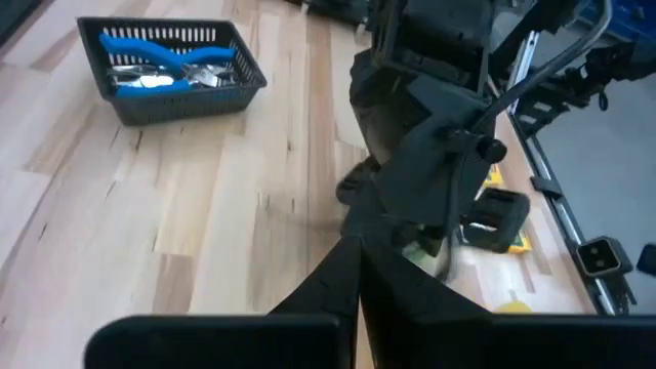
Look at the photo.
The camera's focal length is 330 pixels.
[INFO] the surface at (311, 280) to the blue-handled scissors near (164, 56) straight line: 343 millimetres
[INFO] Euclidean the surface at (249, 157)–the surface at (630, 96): 4494 millimetres
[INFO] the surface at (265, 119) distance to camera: 406 millimetres
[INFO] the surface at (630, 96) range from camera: 3394 millimetres
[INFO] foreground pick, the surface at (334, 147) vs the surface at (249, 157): the surface at (249, 157)
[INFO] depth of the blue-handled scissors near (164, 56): 332 millimetres
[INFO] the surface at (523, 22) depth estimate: 620 millimetres
